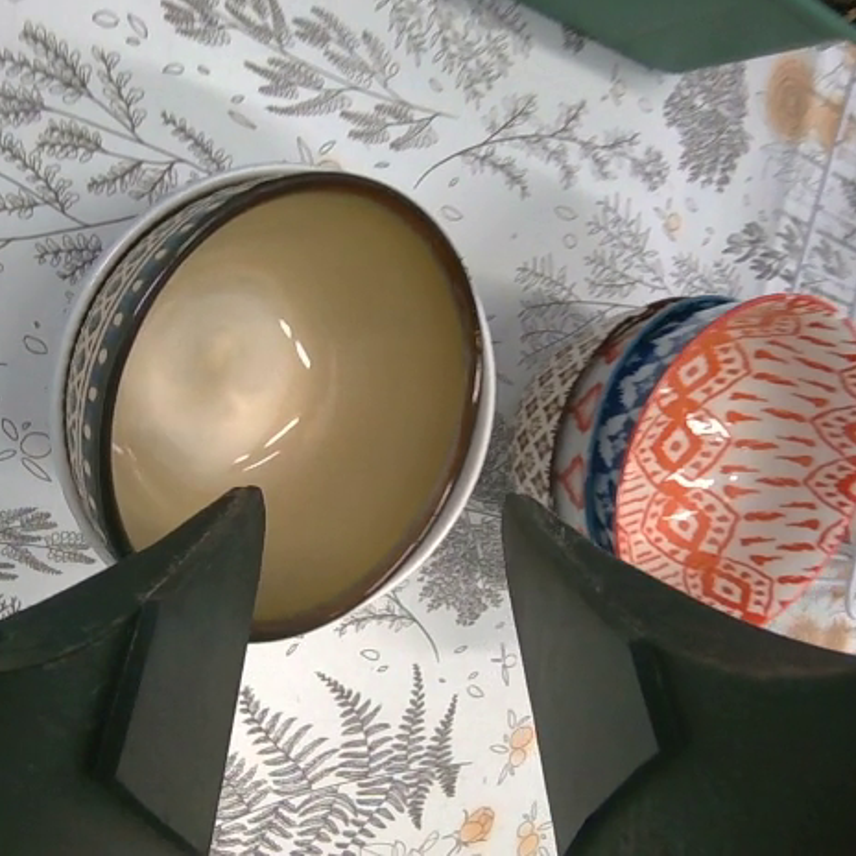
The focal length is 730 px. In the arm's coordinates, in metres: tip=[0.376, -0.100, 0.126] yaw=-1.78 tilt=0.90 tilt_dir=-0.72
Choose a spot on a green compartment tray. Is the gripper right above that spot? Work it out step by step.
Green compartment tray: pixel (679, 21)
Spot straight below the gripper: (250, 452)
Offset right in the picture ≈ 0.150 m
Offset up in the picture ≈ 0.143 m
Picture right, in the arm's axes = (cos(yaw), sin(yaw)) = (cos(-1.78), sin(-1.78)) = (-0.208, -0.978)
Picture up, in the arm's axes = (-sin(yaw), cos(yaw)) = (0.978, -0.208)
Move = offset right * picture right + offset up * picture up = 0.150 * (-0.208, -0.978) + 0.143 * (0.978, -0.208) = (0.109, -0.176) m
Goal = tip + move = (0.376, -0.100) + (0.109, -0.176) = (0.485, -0.276) m
Length of the move = sqrt(0.109^2 + (-0.176)^2) = 0.207 m
Lined up (within 0.02 m)? 0.207 >= 0.02, so no
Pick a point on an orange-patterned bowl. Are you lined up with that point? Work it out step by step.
Orange-patterned bowl: pixel (748, 463)
Spot straight below the gripper: (250, 452)
Offset right in the picture ≈ 0.186 m
Offset up in the picture ≈ -0.016 m
Picture right, in the arm's axes = (cos(yaw), sin(yaw)) = (cos(-1.78), sin(-1.78)) = (-0.208, -0.978)
Picture up, in the arm's axes = (-sin(yaw), cos(yaw)) = (0.978, -0.208)
Move = offset right * picture right + offset up * picture up = 0.186 * (-0.208, -0.978) + (-0.016) * (0.978, -0.208) = (-0.054, -0.179) m
Goal = tip + move = (0.376, -0.100) + (-0.054, -0.179) = (0.322, -0.279) m
Length of the move = sqrt((-0.054)^2 + (-0.179)^2) = 0.187 m
Lined up (within 0.02 m)? 0.187 >= 0.02, so no
